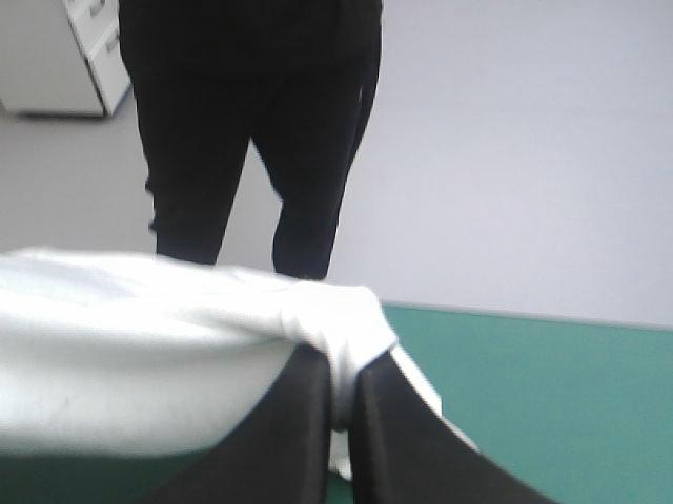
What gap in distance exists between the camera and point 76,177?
179.3 cm

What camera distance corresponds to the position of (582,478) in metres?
0.391

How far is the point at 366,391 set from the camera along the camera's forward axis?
8.9 centimetres

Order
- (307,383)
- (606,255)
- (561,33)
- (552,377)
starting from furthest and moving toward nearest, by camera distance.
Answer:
(561,33) → (606,255) → (552,377) → (307,383)

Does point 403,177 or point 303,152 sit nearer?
point 303,152

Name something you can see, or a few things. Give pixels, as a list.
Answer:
- fabric (158, 337)

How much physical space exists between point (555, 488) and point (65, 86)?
213.6 cm

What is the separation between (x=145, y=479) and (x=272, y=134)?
2.067ft

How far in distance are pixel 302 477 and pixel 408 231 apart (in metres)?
1.495

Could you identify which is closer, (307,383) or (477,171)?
(307,383)

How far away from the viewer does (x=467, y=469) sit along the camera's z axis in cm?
6.7

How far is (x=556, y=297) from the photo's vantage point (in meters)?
1.361

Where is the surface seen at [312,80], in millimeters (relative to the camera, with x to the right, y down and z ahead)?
(-34, -226, 797)

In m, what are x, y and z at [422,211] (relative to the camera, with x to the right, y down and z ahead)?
(0.268, -0.049, 1.598)

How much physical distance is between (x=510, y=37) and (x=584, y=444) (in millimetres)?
2297

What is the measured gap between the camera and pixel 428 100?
2019mm

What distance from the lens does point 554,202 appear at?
5.292 ft

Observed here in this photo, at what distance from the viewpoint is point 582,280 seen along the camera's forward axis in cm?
139.9
